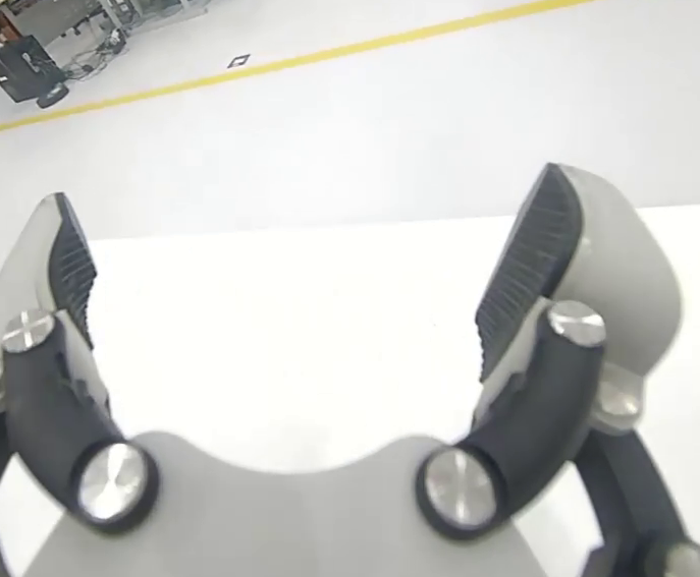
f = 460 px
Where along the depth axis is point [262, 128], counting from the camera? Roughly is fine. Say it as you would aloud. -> one hundred eighty-four centimetres
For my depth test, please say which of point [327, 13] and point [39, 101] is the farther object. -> point [39, 101]
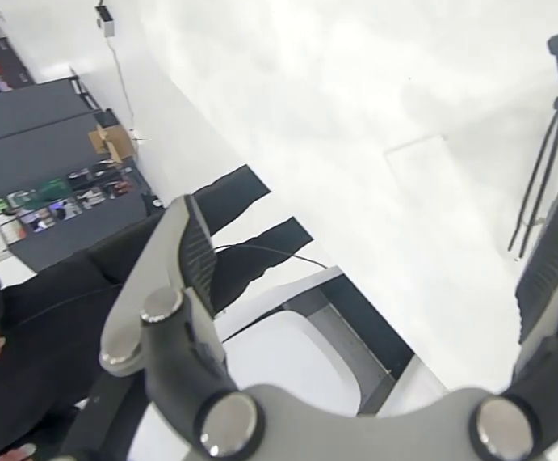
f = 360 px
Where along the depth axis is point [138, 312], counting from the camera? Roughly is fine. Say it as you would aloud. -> ten centimetres
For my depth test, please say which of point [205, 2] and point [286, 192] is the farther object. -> point [286, 192]
